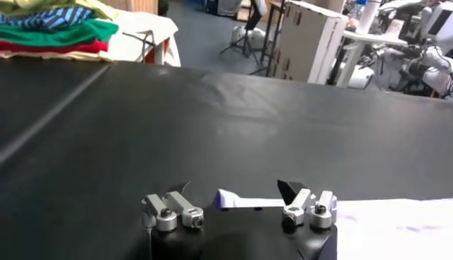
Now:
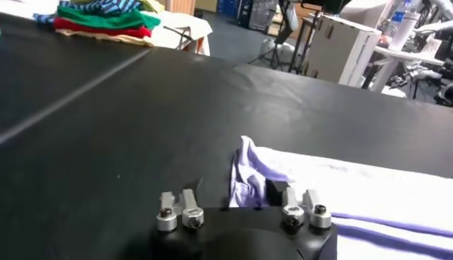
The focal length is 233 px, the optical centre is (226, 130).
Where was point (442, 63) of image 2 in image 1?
[405, 42]
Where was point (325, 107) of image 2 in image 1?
[299, 114]
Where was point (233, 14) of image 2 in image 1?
[201, 1]
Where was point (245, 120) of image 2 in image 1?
[219, 142]
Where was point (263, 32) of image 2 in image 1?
[233, 17]
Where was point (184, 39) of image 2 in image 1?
[146, 45]
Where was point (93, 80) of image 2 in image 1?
[42, 117]
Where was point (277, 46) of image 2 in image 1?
[248, 32]
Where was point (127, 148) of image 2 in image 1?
[84, 209]
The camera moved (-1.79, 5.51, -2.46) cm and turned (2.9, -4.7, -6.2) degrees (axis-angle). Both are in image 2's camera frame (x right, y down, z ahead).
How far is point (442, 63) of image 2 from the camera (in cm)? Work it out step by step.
Match in image 1: (405, 42)
Lens distortion: small
Without the rotation = (405, 42) rotated by (-2.9, 4.7, 6.2) degrees = (443, 71)
Parallax in y = 71 - 63 = 8 px, too small to triangulate
Depth by eye: about 122.3 cm
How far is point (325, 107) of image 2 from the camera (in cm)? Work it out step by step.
Match in image 1: (299, 114)
Lens distortion: small
Without the rotation = (299, 114) rotated by (-2.9, 4.7, 6.2) degrees = (321, 135)
Parallax in y = 135 - 107 = 28 px
Pixels from centre = 135 - 130 = 5 px
Depth = (focal length * move down - pixels from centre * move ahead) / parallax = (233 * 5.51 - 5 * (-2.46)) / 28 = (1283.83 - (-12.3)) / 28 = 1296.13 / 28 = 46.3 cm
